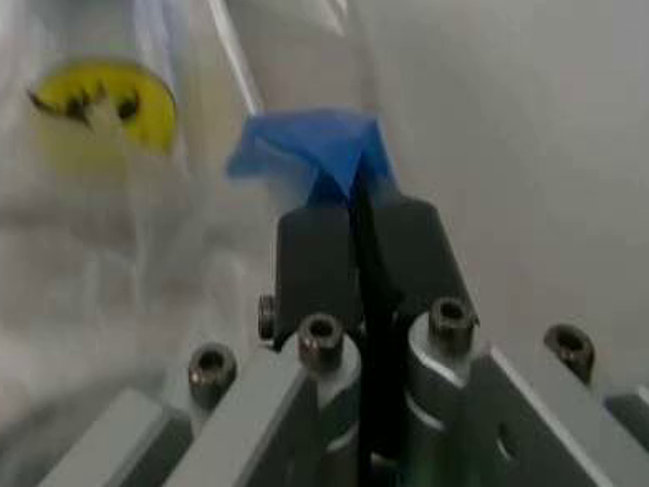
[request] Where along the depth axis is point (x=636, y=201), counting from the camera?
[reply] 412 mm
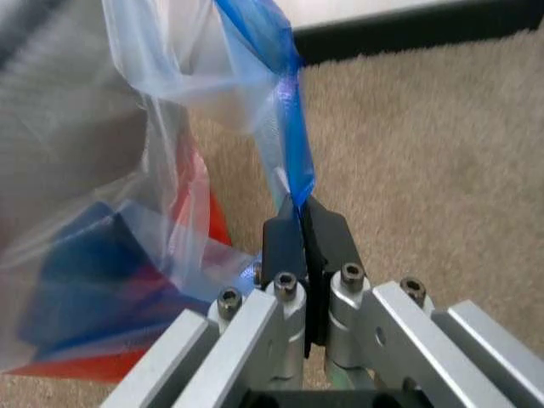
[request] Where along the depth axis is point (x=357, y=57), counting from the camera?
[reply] 426 mm
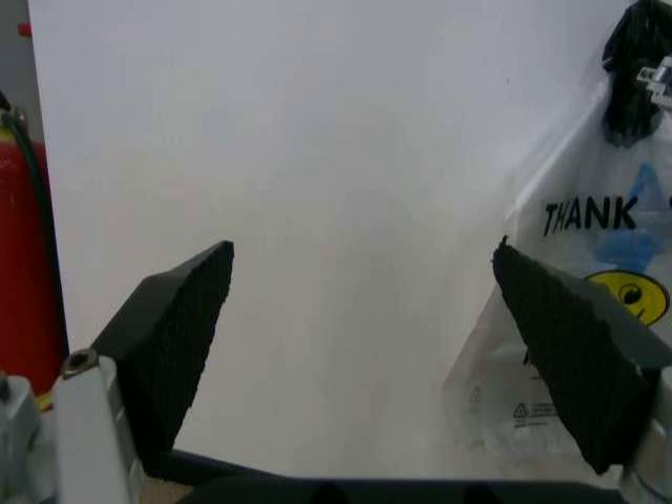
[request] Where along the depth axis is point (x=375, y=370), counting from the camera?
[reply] 510 mm
